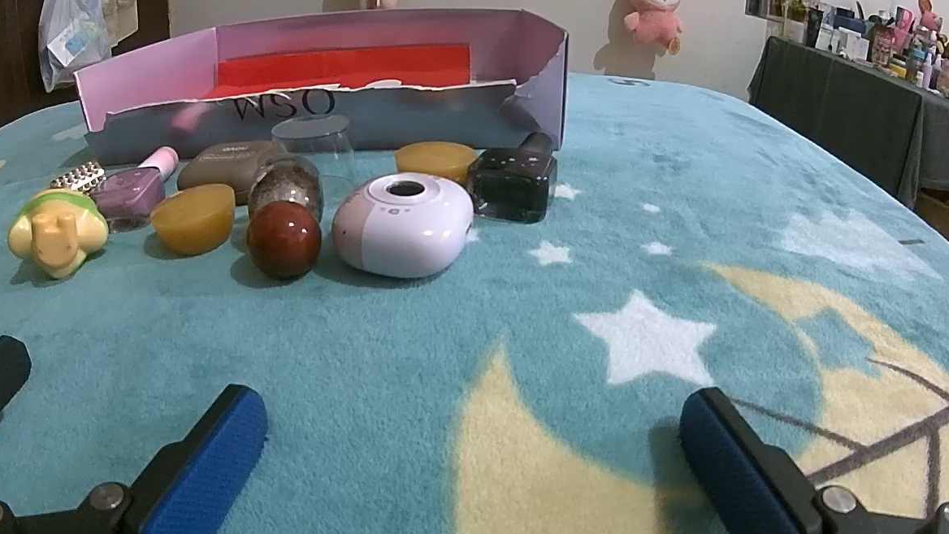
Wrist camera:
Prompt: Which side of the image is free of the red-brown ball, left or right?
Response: right

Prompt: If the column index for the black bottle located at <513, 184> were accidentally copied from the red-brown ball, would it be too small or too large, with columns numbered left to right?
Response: too small

